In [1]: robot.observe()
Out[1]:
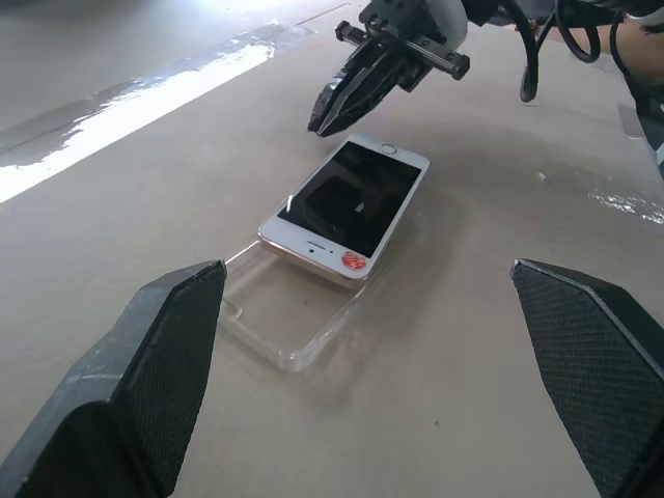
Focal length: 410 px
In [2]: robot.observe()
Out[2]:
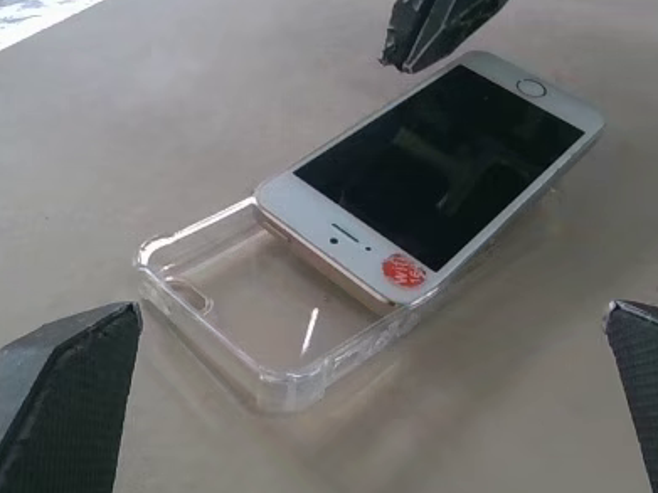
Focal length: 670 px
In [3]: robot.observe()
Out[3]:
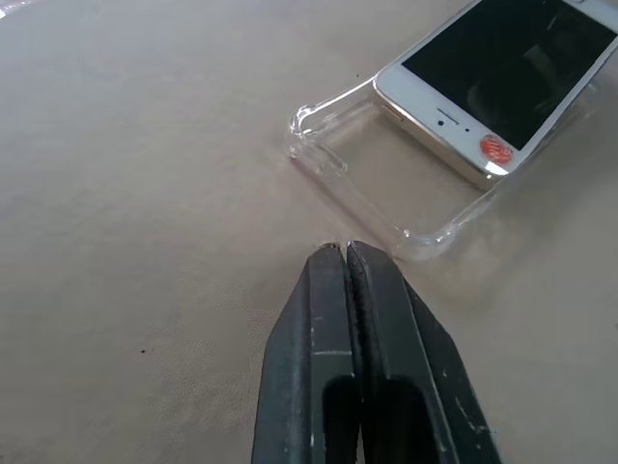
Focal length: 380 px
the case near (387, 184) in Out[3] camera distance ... 124 mm
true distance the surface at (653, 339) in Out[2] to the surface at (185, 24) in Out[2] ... 243 mm
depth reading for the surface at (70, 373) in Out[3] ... 85 mm
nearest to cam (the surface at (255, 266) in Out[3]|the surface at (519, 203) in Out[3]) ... The surface at (255, 266) in Out[3]
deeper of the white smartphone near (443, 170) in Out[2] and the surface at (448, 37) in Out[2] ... The surface at (448, 37) in Out[2]
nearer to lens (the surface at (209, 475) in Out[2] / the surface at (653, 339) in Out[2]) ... The surface at (653, 339) in Out[2]
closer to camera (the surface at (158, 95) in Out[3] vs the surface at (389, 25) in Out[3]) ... The surface at (158, 95) in Out[3]
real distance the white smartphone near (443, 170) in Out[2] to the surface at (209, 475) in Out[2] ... 111 mm
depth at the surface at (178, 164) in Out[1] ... 250 mm
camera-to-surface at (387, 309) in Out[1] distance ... 190 mm
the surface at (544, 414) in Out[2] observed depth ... 157 mm
